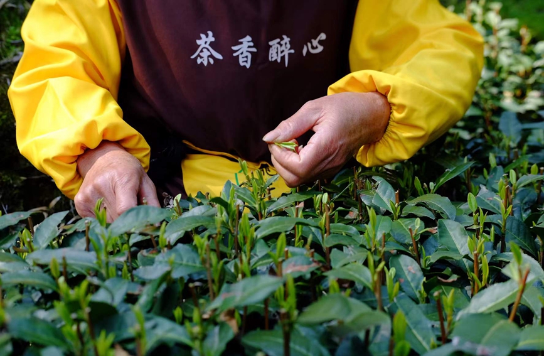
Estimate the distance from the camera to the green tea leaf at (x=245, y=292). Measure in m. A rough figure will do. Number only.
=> 0.88
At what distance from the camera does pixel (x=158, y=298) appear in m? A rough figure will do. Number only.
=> 0.94
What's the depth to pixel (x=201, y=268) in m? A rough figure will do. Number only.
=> 0.95
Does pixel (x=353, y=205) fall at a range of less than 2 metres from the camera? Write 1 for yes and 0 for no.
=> 1
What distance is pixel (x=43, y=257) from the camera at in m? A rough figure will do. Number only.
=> 0.96
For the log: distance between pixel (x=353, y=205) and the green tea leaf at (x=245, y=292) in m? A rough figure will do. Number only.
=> 0.38
